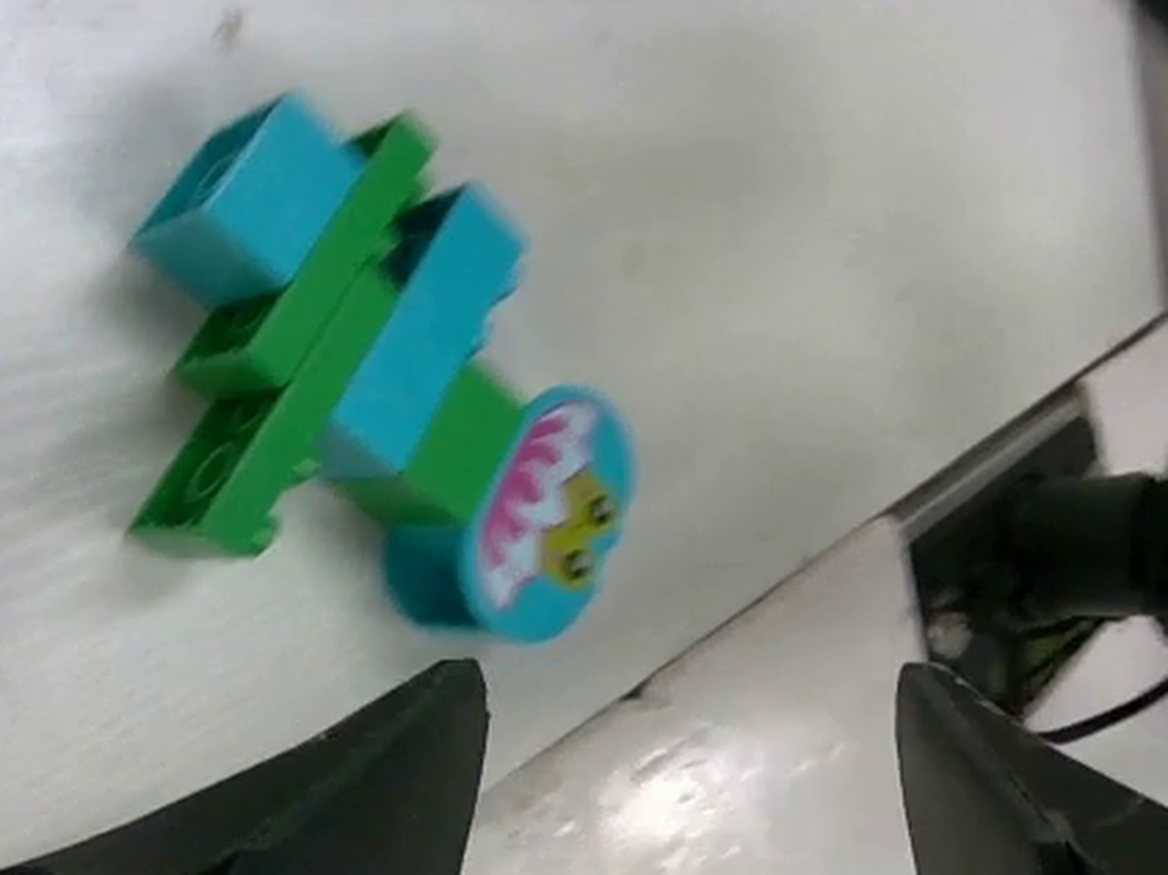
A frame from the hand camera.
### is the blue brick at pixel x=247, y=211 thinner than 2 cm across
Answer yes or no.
No

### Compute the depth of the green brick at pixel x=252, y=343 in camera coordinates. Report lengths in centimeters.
19.4

